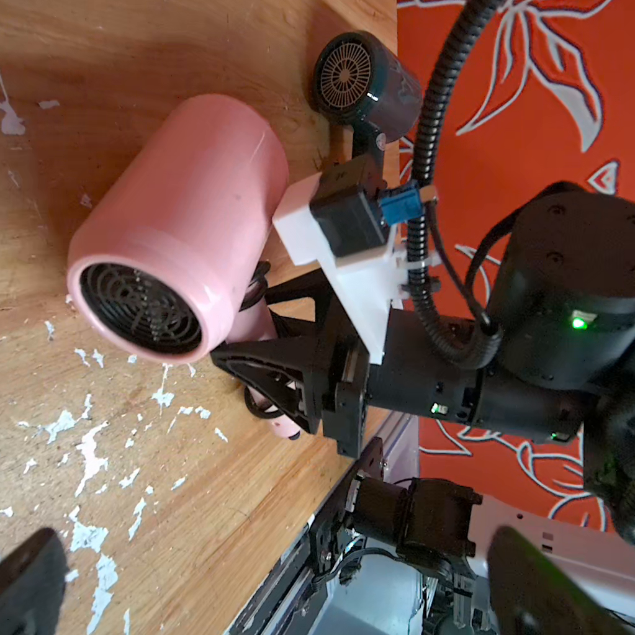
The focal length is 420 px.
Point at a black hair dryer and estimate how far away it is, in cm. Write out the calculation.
Pixel: (367, 94)
Opposite edges: (324, 48), (401, 136)
Size in the image = sqrt((401 - 324)**2 + (136 - 48)**2) = 117 px
True size ~ 9.6 cm
Depth = focal length * true size / size in the image = 420 * 9.6 / 117 = 34.5 cm
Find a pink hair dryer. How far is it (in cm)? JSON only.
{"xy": [164, 249], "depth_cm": 14.0}
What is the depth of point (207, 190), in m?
0.157
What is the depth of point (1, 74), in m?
0.145
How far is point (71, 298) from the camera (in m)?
0.158
